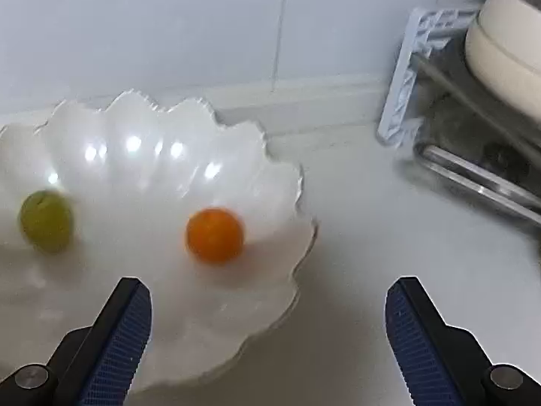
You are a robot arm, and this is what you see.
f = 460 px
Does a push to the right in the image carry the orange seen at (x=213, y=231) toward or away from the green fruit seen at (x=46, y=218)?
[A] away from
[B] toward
[A]
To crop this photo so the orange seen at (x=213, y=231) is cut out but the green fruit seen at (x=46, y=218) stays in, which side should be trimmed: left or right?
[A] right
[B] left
[A]
